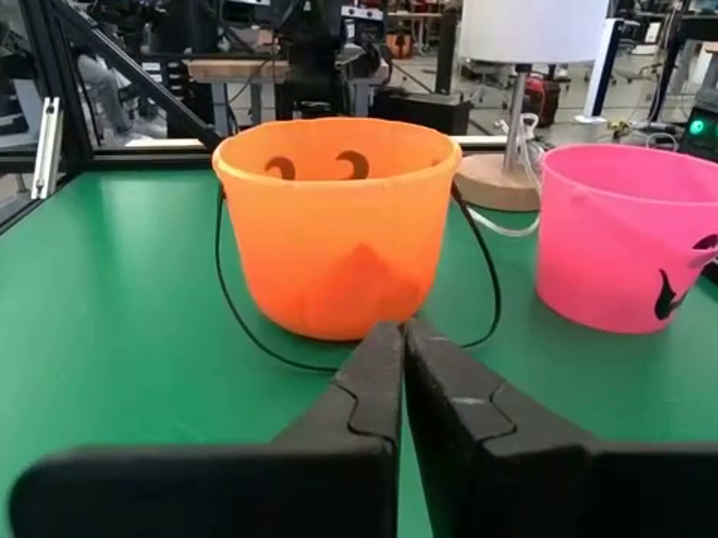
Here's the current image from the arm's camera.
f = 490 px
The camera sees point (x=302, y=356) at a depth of 357 mm.
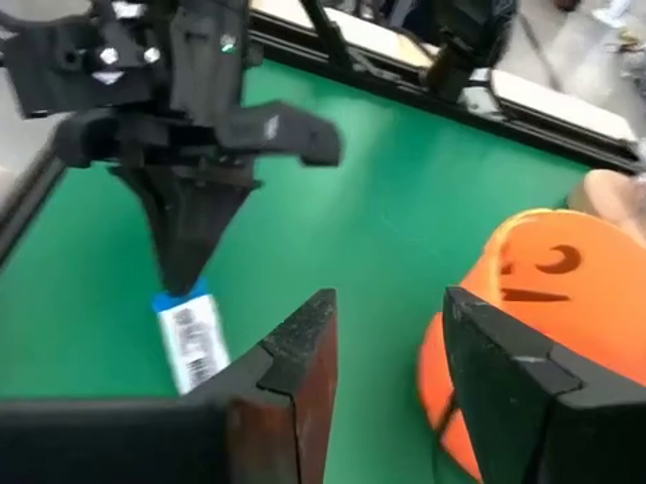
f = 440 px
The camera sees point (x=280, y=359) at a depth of 70 mm.
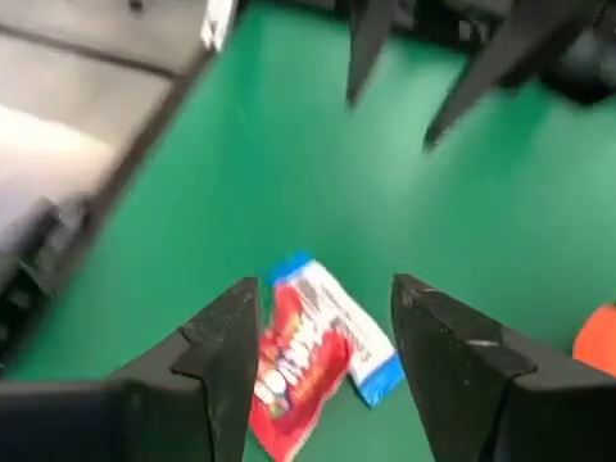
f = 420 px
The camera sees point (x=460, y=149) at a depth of 380 mm.
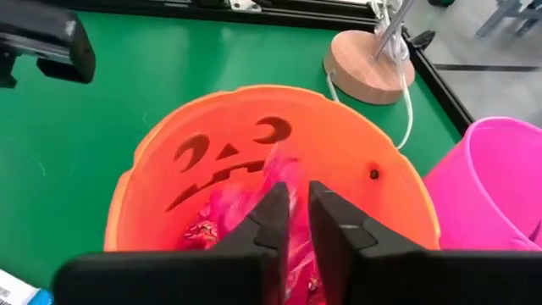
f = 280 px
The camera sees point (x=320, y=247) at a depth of 87 mm.
